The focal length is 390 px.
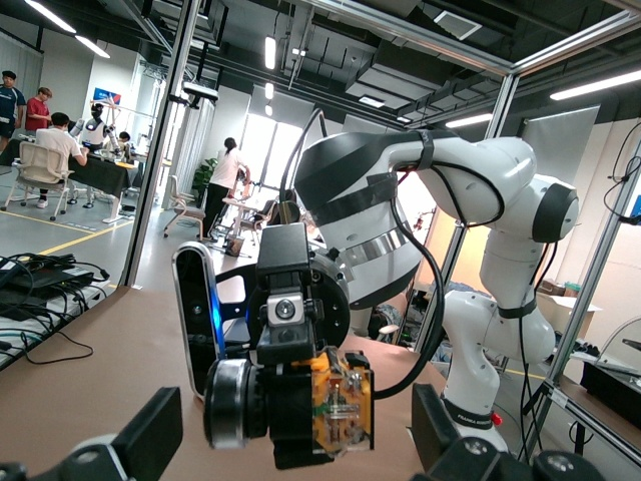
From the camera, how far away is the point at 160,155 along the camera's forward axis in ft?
4.45

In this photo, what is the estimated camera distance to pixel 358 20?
1407 mm

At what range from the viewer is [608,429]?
1.46 m

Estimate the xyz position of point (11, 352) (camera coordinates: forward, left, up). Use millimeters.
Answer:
(855, 694, -238)

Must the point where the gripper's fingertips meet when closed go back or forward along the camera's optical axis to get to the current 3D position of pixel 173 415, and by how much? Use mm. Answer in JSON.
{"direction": "back", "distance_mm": 21}

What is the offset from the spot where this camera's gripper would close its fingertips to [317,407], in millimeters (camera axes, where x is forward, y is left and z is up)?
(46, -7, -26)

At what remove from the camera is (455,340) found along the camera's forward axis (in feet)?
3.05

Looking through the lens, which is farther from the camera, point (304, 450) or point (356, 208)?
point (356, 208)

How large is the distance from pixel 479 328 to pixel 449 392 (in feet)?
0.60

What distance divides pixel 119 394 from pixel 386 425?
647 mm

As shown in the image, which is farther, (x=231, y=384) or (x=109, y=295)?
(x=109, y=295)

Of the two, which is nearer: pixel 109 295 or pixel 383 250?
pixel 383 250

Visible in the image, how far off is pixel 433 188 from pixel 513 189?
11.7 cm

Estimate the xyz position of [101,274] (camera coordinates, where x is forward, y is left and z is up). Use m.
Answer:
(1.359, 0.783, -0.103)

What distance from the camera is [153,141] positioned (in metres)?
1.33

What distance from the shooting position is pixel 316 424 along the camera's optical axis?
0.21 m

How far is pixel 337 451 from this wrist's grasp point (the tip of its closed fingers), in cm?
7.3

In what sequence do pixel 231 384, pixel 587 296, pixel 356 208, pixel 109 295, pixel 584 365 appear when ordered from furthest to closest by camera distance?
pixel 584 365
pixel 587 296
pixel 109 295
pixel 356 208
pixel 231 384

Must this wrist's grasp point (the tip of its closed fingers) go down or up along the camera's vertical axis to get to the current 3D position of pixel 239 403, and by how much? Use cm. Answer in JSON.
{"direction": "down", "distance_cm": 2.3}

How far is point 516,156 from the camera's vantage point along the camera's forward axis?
0.58m

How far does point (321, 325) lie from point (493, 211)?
41.6cm

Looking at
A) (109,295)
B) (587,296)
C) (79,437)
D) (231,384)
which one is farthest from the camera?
(587,296)

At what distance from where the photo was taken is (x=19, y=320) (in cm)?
97.6

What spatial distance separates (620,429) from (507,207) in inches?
56.54

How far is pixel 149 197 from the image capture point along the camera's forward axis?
1.37m

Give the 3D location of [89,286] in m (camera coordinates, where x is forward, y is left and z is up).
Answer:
(1.310, 0.796, -0.140)

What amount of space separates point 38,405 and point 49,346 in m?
0.24
